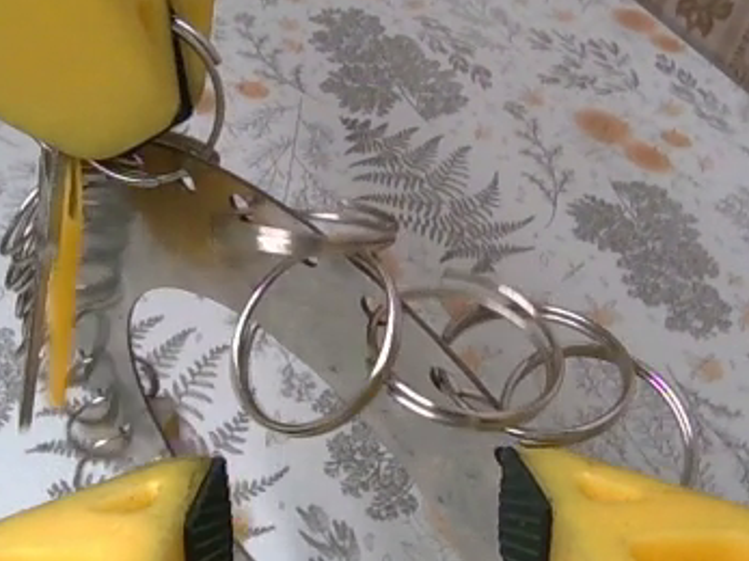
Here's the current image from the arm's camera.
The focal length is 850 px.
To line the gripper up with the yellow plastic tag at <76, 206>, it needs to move 4 cm to the left.
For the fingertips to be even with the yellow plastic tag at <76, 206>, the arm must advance 3 cm.
